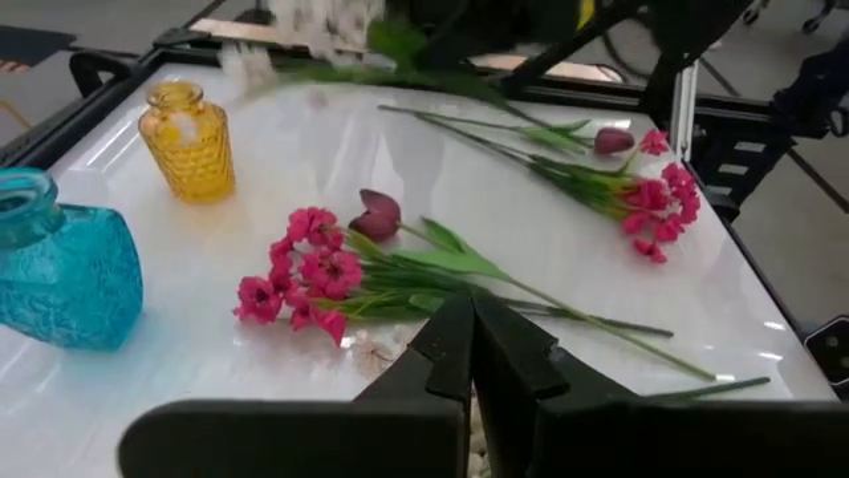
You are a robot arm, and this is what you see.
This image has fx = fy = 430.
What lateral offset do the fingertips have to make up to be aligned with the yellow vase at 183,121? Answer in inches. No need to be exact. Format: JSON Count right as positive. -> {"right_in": -9}
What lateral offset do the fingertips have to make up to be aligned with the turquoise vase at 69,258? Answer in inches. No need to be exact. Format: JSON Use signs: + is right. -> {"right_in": -9}
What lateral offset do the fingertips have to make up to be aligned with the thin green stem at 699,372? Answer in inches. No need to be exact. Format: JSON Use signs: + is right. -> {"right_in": 8}
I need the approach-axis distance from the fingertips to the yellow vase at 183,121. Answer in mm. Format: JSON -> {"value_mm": 303}
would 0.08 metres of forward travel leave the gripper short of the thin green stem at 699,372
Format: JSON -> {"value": true}
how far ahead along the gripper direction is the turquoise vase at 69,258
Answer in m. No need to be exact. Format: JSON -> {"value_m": 0.14}
